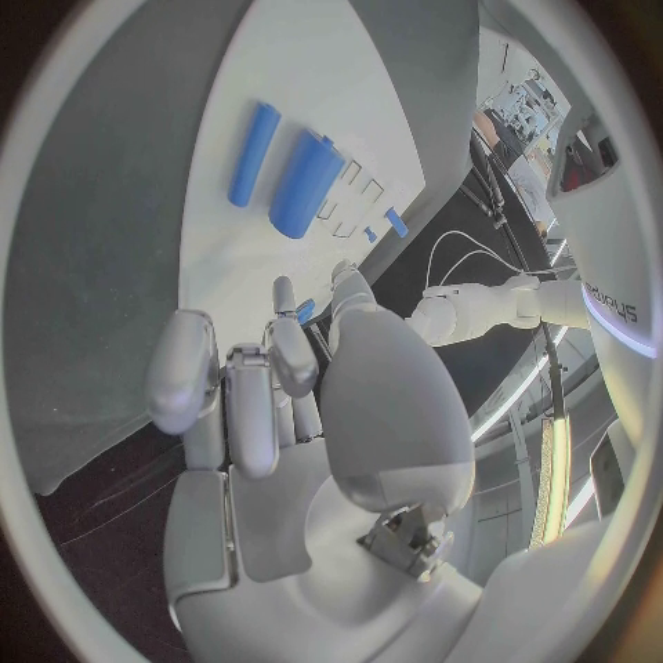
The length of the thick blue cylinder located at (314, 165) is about 6 cm.
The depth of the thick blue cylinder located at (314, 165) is 10 cm.
